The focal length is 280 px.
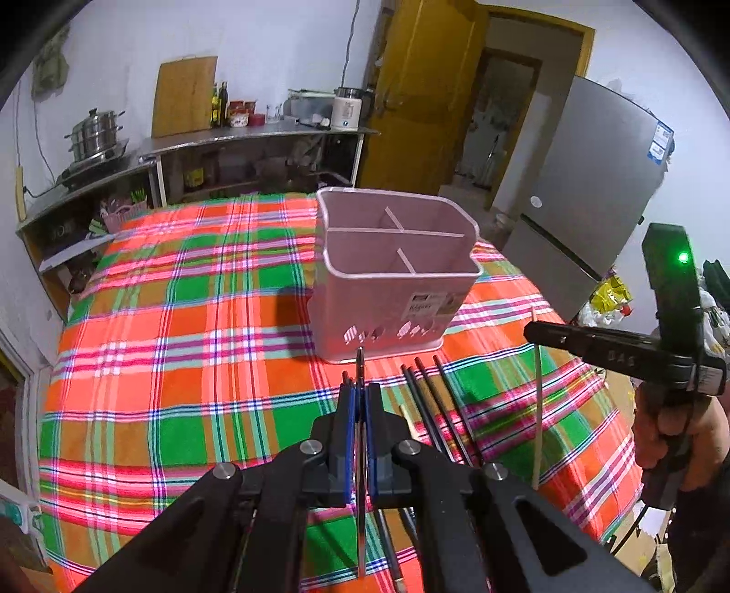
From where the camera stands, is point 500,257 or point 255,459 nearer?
point 255,459

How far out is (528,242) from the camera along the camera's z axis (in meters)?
1.084

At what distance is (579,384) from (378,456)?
39.1 centimetres

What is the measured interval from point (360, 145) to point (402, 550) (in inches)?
62.28

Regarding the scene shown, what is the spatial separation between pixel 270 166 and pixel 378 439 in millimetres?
1653

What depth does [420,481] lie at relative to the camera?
66 millimetres

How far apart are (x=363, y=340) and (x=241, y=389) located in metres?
0.125

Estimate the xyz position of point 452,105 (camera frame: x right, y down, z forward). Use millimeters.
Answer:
(636, -1498, 1463)

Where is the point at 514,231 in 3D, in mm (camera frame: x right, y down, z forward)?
(714, -408, 1130)

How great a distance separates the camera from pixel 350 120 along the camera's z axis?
3.724ft

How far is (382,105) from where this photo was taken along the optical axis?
4.043 feet

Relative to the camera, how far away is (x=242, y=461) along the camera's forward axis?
0.634ft

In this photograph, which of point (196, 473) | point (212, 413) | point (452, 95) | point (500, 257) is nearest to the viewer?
point (196, 473)

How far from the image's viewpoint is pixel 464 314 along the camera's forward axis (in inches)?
14.20

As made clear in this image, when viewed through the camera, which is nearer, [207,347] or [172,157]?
[207,347]

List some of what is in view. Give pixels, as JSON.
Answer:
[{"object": "green light", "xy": [683, 258]}]

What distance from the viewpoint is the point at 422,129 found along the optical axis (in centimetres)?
151.0

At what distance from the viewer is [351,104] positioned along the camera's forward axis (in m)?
1.068
